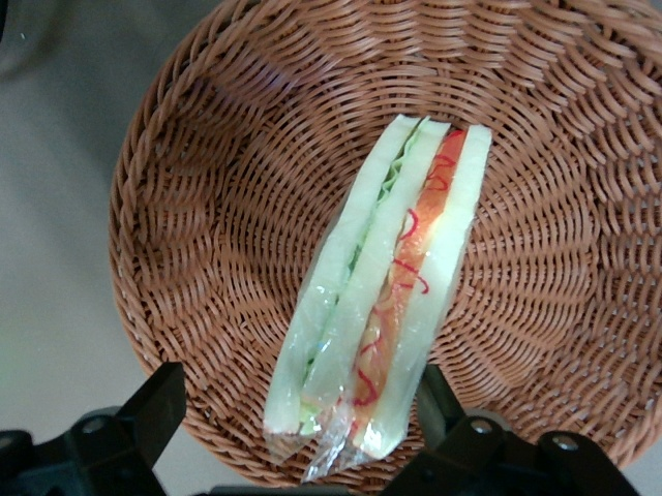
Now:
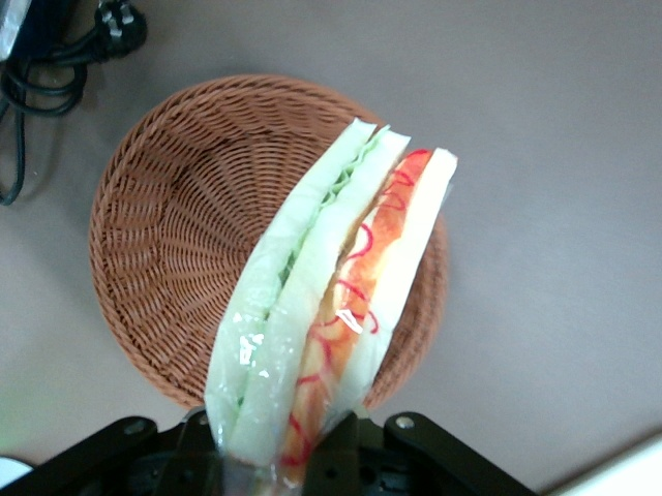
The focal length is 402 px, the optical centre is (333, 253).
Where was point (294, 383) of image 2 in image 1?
moved
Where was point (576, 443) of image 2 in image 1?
out of view
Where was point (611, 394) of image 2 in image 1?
out of view
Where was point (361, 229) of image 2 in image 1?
moved
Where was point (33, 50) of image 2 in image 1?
out of view
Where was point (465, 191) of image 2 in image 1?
out of view
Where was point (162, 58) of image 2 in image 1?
out of view
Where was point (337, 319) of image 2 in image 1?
moved
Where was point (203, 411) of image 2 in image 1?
on the gripper
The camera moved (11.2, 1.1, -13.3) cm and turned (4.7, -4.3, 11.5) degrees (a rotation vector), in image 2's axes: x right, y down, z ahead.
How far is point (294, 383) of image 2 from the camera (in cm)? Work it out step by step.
Match in image 1: it moved, so can't triangulate
Estimated depth ≈ 10.6 cm
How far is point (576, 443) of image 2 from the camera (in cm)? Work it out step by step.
Match in image 1: out of view, so can't triangulate
Estimated depth ≈ 36.5 cm
